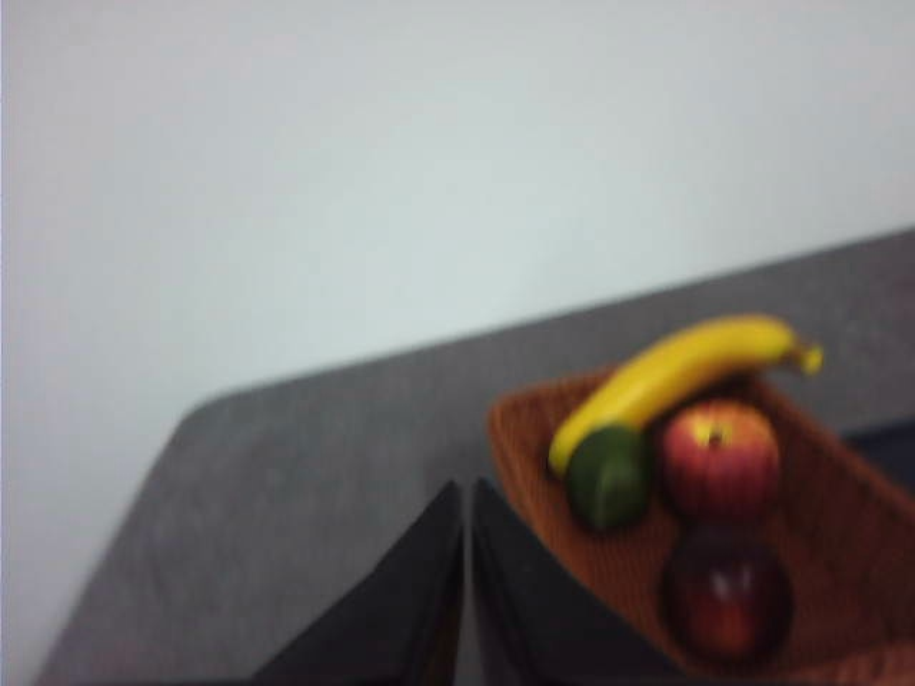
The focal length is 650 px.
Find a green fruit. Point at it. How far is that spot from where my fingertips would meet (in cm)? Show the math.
Where the fingertips would meet: at (473, 499), depth ≈ 12.3 cm
Green fruit: at (608, 478), depth ≈ 40.1 cm
Forward = object depth − fingertip depth = 40.1 − 12.3 = 27.8 cm
Right of the fingertips ≈ 8.5 cm
Down from the fingertips ≈ 5.3 cm
Distance = √(forward² + right² + down²) = √(27.8² + 8.5² + 5.3²) = 29.5 cm
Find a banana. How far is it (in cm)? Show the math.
Location: (716, 349)
Opposite edges: (556, 430), (794, 332)
Size in the image = √((794 − 556)² + (430 − 332)²) = 257 px
Real size ≈ 17.3 cm
Distance = focal length × real size ÷ size in the image = 650 × 17.3 ÷ 257 = 43.8 cm
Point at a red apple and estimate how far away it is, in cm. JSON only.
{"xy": [719, 446], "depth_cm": 38.0}
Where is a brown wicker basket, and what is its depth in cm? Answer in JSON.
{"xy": [839, 528], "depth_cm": 36.2}
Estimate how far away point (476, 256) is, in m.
0.75
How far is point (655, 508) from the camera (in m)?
0.43
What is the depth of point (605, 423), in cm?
43.7
